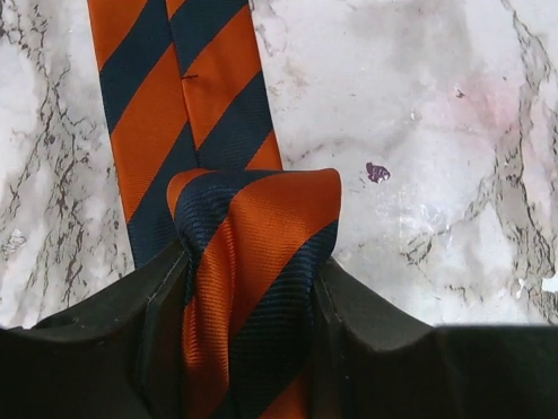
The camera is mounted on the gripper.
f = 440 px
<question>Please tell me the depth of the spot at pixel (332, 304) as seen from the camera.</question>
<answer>8.8cm, roughly.</answer>
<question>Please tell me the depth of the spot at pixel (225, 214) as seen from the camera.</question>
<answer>11.3cm, roughly.</answer>
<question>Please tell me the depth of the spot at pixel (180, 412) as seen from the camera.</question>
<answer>10.8cm, roughly.</answer>
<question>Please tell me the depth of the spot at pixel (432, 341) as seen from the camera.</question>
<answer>3.9cm, roughly.</answer>
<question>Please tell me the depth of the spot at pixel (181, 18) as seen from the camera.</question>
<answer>18.1cm, roughly.</answer>
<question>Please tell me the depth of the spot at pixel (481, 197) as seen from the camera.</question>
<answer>17.3cm, roughly.</answer>
